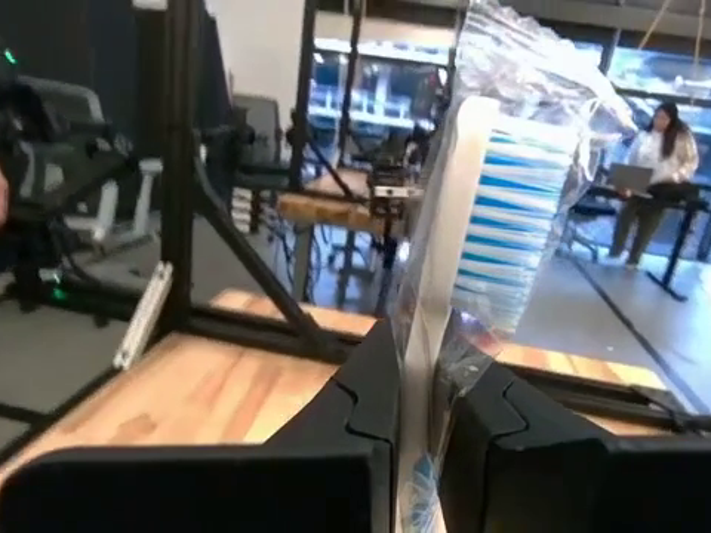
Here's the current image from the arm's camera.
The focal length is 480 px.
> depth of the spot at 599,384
685 millimetres
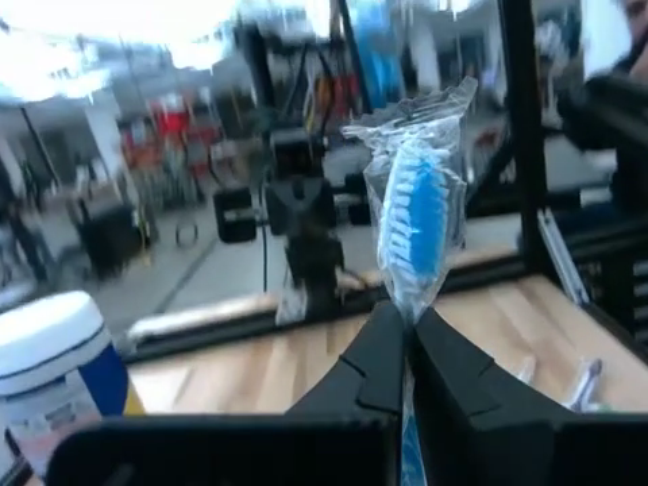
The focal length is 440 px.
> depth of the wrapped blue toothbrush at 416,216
99 millimetres
